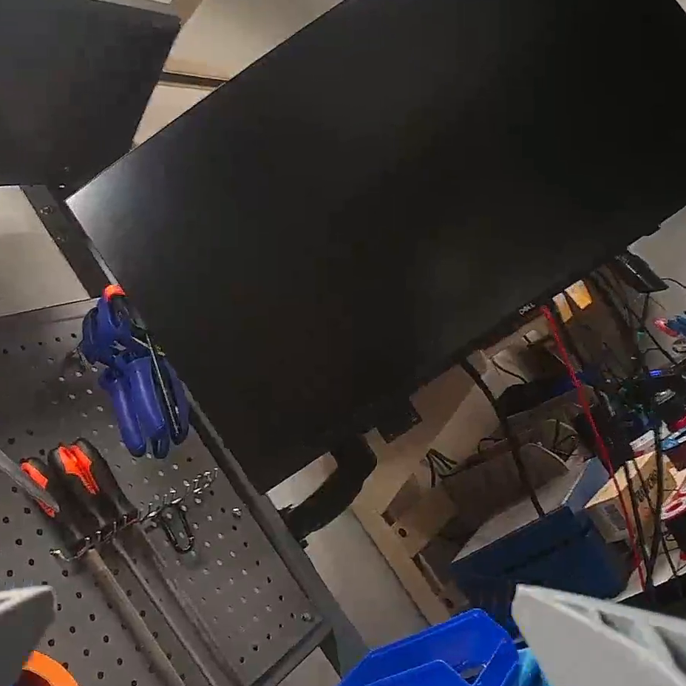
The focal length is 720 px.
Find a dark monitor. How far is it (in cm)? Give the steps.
Pixel: (515, 103)
Opposite edges: (320, 18), (522, 309)
Span in pixels = sqrt((522 - 320)^2 + (309 - 18)^2) = 354 px
Real span ≈ 34.2 cm
Distance = focal length * real span / span in pixels = 720 * 34.2 / 354 = 69.6 cm
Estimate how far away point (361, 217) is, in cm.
67.2
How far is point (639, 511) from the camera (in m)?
0.942
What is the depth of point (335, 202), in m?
0.675
